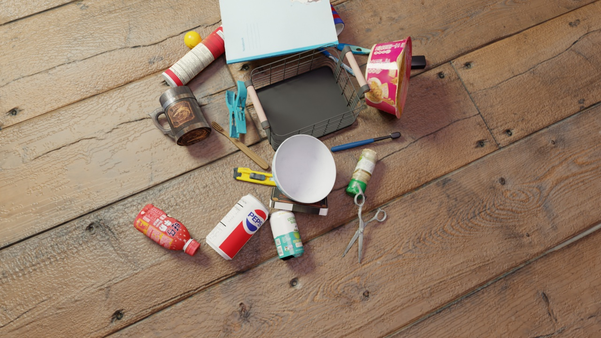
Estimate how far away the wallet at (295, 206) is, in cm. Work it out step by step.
Opposite edges: (270, 197), (328, 208)
True size across the line of sight ≈ 12.7 cm
Size in pixels = √((328 − 270)² + (208 − 197)²) = 59 px
Focal length ≈ 430 px
Distance = focal length × true size ÷ size in pixels = 430 × 12.7 ÷ 59 = 92.6 cm
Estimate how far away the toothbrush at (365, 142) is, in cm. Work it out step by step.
Opposite edges: (330, 150), (400, 134)
True size across the line of sight ≈ 16.6 cm
Size in pixels = √((400 − 330)² + (150 − 134)²) = 72 px
Distance = focal length × true size ÷ size in pixels = 430 × 16.6 ÷ 72 = 99.1 cm
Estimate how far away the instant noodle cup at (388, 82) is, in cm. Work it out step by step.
Opposite edges: (410, 37), (395, 116)
True size across the line of sight ≈ 18.1 cm
Size in pixels = √((410 − 395)² + (116 − 37)²) = 80 px
Distance = focal length × true size ÷ size in pixels = 430 × 18.1 ÷ 80 = 97.3 cm
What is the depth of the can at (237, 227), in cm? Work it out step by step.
Opposite edges: (260, 201), (215, 250)
True size across the line of sight ≈ 13.9 cm
Size in pixels = √((260 − 215)² + (250 − 201)²) = 67 px
Distance = focal length × true size ÷ size in pixels = 430 × 13.9 ÷ 67 = 89.2 cm
